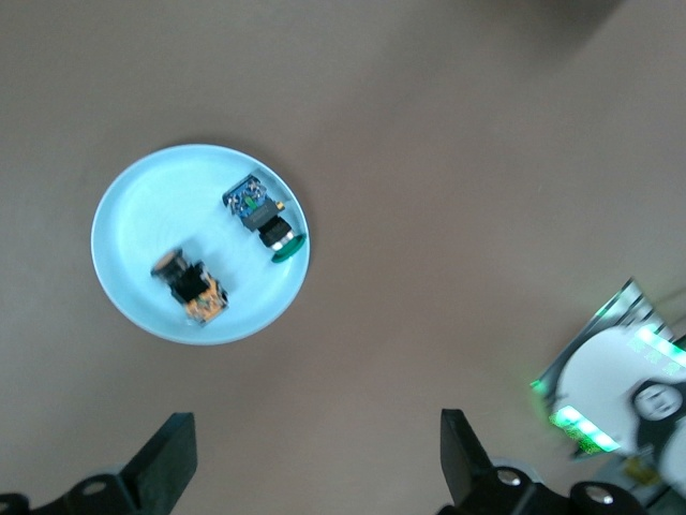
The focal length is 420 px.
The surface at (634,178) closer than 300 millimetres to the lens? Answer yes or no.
no
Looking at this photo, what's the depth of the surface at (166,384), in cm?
~42.0 centimetres
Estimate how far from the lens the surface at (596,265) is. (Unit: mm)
~529 millimetres
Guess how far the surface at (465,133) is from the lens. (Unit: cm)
~42.3 centimetres
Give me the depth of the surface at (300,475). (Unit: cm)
~50.6 centimetres
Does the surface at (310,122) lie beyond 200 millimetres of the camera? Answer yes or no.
yes
